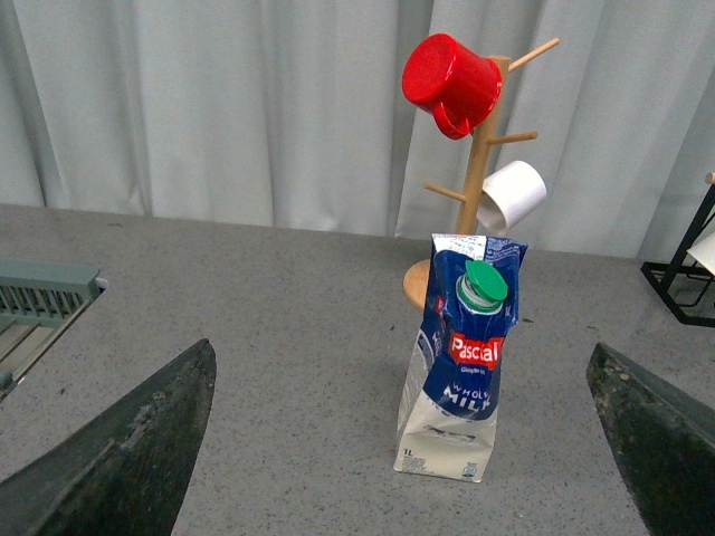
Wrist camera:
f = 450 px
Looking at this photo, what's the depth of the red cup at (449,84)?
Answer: 0.395 meters
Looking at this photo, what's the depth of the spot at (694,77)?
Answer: 0.556 meters
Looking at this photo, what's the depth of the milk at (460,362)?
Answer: 0.279 meters
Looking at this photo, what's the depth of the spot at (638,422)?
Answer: 0.083 meters
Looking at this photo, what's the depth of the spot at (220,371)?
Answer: 0.462 meters
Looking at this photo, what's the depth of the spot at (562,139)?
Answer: 0.603 meters
